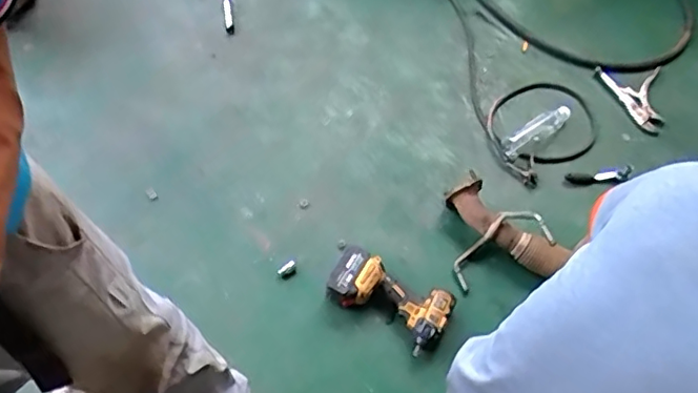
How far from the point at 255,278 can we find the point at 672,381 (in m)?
0.927

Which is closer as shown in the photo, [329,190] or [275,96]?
[329,190]

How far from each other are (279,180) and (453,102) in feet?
1.805

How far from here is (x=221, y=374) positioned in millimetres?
1001

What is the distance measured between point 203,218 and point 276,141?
288 millimetres

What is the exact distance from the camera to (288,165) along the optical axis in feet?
4.992

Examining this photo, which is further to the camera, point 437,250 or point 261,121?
point 261,121

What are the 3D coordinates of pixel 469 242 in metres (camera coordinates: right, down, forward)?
(0.269, 0.102, 1.363)

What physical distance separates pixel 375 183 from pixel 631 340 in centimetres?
90.9

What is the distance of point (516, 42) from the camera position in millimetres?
1893

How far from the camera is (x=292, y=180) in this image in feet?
4.889

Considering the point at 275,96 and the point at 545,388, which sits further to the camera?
the point at 275,96

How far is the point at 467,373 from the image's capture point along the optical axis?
0.773m

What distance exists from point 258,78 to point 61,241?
119.2 cm

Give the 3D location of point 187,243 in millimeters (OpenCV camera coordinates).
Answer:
(-368, 107, 1391)

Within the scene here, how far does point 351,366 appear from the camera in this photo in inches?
48.65

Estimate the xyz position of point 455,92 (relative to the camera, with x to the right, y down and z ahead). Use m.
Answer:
(0.301, -0.292, 1.725)

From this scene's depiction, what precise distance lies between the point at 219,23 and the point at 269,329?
959mm

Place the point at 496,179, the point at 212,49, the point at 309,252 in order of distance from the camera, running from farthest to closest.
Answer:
the point at 212,49, the point at 496,179, the point at 309,252

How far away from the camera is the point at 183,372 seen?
86.7cm

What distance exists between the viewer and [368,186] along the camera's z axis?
57.44 inches

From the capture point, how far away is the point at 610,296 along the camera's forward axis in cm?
63.6

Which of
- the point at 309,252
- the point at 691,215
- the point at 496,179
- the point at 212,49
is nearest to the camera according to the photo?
the point at 691,215
